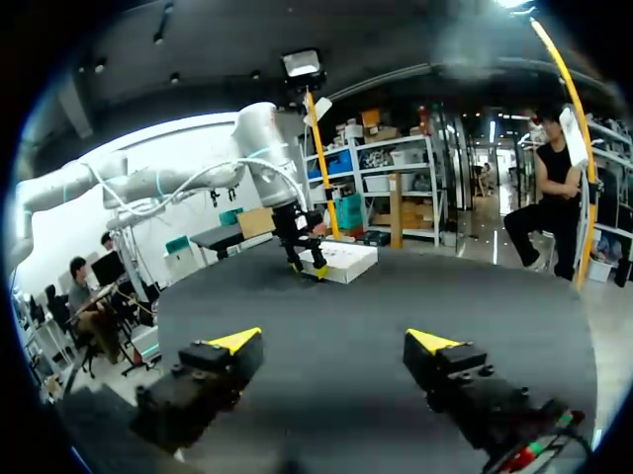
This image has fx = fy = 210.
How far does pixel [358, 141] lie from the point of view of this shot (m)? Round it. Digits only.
2.74
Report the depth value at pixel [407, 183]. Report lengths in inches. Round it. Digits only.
98
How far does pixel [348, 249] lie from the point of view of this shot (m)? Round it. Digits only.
0.59
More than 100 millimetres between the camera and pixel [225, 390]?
no
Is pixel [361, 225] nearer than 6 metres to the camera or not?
yes
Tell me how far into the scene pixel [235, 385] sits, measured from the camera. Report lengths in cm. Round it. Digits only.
7
